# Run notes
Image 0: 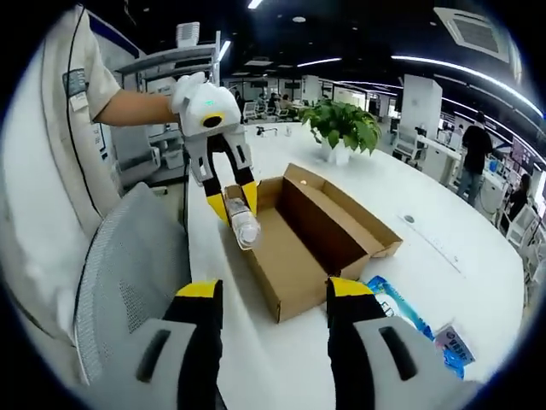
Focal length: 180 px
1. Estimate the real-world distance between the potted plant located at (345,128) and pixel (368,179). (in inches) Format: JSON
{"answer_in": 9.1}
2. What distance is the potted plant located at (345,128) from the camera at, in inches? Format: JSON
{"answer_in": 25.7}
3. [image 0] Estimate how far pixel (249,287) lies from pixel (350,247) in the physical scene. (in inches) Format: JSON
{"answer_in": 7.2}
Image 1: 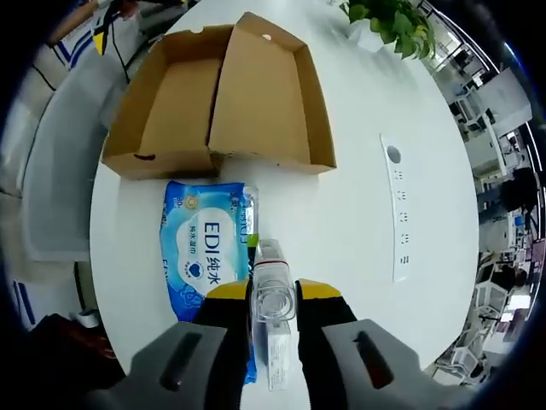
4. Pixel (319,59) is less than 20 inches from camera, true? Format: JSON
{"answer": true}
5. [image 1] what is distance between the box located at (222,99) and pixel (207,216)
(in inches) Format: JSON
{"answer_in": 5.4}
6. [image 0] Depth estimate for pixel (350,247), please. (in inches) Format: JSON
{"answer_in": 10.6}
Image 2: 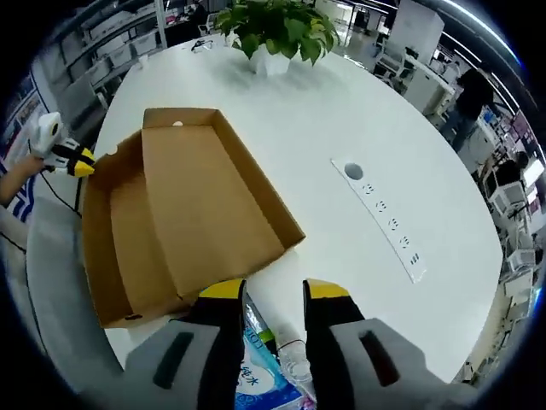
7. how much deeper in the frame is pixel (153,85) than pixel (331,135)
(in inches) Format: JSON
{"answer_in": 5.4}
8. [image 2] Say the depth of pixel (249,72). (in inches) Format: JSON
{"answer_in": 19.9}
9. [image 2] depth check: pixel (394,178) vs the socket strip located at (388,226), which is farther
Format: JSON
{"answer": "pixel (394,178)"}
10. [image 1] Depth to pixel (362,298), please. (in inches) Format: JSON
{"answer_in": 9.5}
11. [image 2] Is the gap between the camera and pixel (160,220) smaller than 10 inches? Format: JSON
{"answer": true}
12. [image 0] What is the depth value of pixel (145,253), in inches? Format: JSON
{"answer_in": 9.7}
